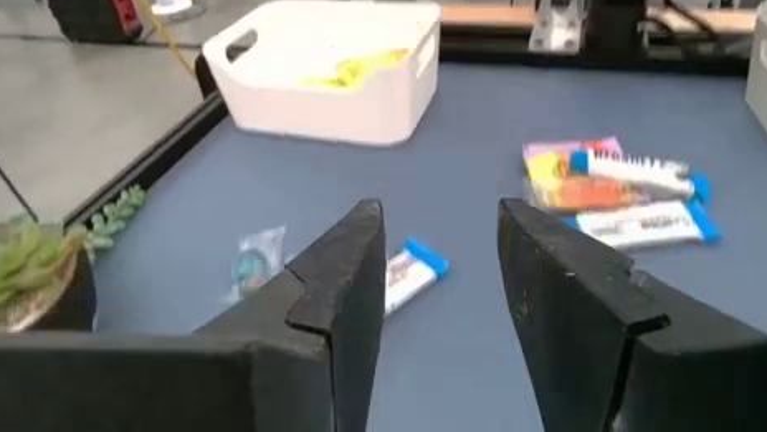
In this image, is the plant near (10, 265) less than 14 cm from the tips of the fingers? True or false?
false
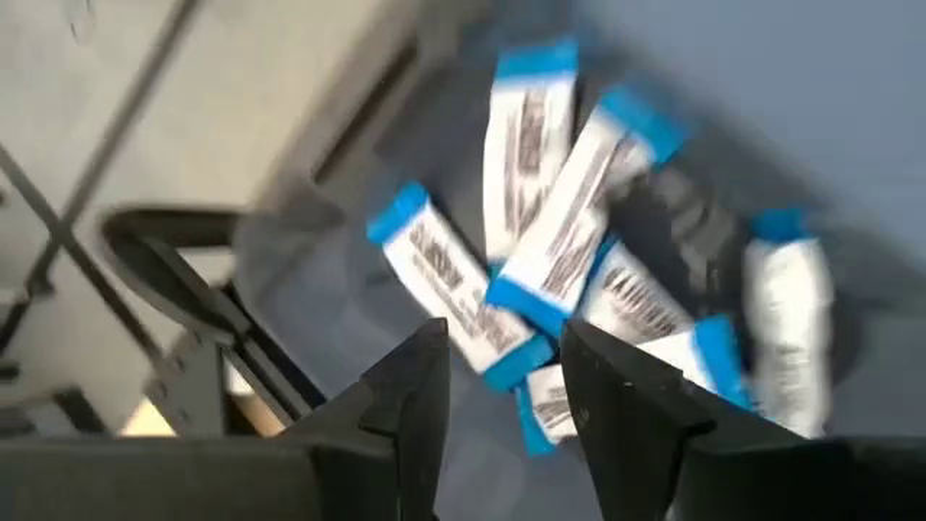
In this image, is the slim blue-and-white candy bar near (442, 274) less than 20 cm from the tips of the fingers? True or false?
true
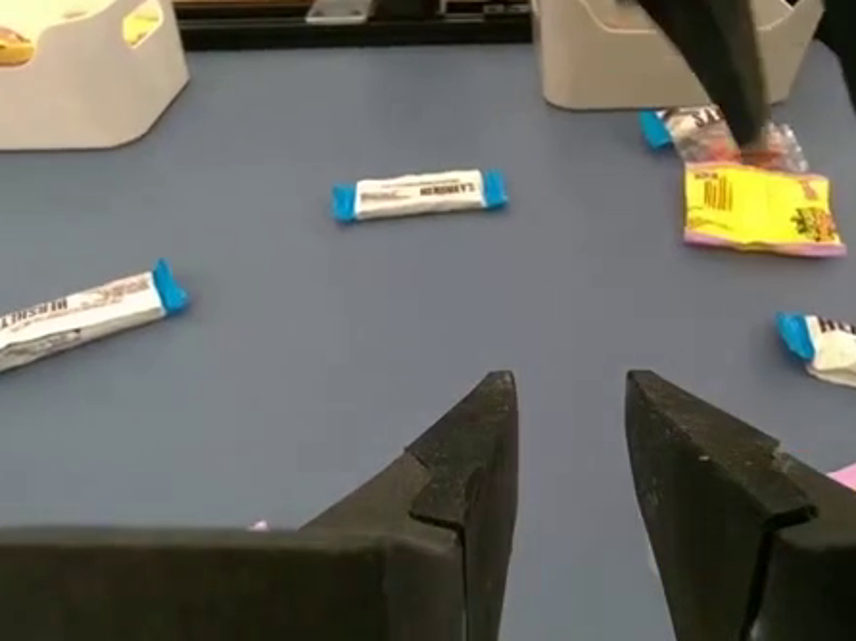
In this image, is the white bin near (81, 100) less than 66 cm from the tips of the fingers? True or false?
true
